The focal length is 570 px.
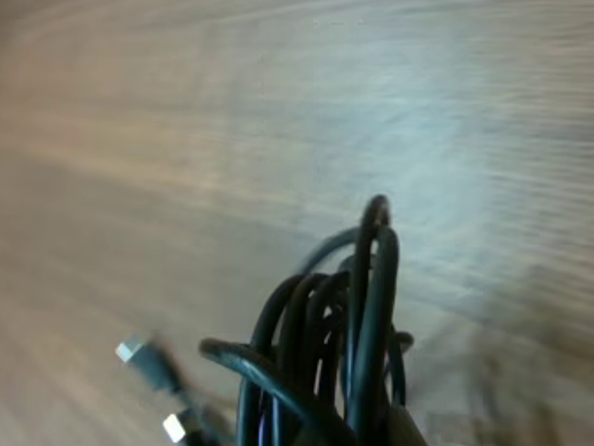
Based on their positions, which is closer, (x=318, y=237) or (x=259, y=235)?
(x=318, y=237)

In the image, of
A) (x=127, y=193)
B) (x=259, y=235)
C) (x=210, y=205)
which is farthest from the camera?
(x=127, y=193)

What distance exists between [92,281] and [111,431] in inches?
3.86

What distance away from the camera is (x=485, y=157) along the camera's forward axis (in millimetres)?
203

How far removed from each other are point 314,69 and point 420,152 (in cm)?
7.7

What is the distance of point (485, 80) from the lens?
206 mm

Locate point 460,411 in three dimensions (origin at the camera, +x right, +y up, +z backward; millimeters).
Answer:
(59, -68, -200)

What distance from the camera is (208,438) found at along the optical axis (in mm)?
297

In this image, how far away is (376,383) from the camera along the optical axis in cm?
8.2

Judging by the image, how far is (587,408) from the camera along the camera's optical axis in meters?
0.169

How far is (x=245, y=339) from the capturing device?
285 millimetres

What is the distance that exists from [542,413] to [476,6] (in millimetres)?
150

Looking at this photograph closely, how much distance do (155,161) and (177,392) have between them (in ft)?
0.451

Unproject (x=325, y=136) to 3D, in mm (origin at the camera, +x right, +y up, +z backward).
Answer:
(14, 39, -262)

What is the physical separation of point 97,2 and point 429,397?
1.243 ft

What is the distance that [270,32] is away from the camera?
296 mm

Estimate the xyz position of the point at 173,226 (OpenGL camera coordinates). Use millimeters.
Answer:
(-69, -2, -339)

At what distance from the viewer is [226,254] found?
30.3 centimetres

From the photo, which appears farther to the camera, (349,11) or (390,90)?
(349,11)

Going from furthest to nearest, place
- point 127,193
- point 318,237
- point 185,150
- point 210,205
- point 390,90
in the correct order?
point 127,193 → point 185,150 → point 210,205 → point 318,237 → point 390,90

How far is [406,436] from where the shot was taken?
77mm

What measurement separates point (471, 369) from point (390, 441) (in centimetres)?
13.4
